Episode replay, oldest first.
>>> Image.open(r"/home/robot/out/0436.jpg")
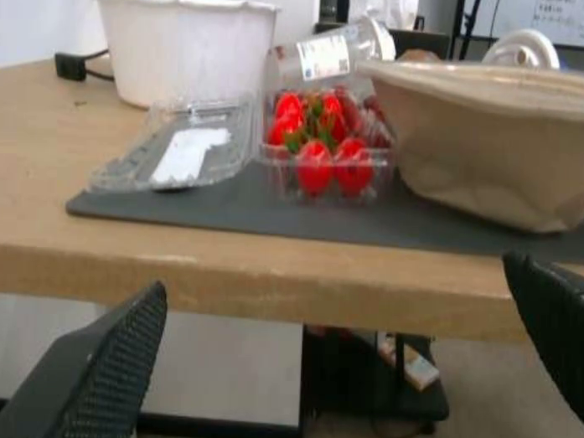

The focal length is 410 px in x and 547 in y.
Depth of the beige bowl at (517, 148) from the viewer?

215 mm

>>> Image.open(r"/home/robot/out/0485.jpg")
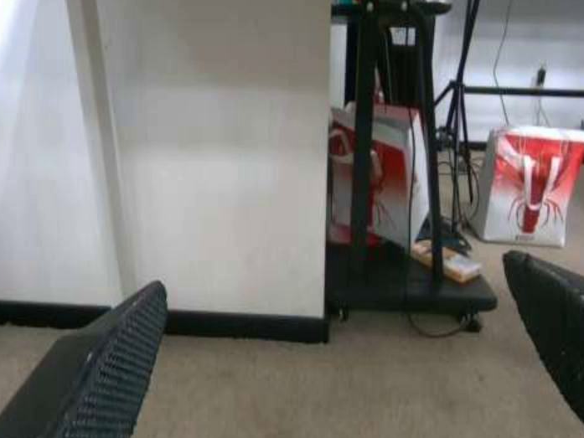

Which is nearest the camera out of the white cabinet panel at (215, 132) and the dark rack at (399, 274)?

the white cabinet panel

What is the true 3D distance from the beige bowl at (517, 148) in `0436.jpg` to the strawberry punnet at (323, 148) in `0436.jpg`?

112 mm

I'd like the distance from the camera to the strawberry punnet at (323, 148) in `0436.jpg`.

266 mm

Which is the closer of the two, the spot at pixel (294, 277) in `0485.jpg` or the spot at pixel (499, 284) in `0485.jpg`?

the spot at pixel (294, 277) in `0485.jpg`

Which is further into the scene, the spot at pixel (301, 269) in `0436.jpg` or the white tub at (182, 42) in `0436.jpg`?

the white tub at (182, 42) in `0436.jpg`

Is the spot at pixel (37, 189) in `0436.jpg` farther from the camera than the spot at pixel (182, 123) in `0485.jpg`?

no

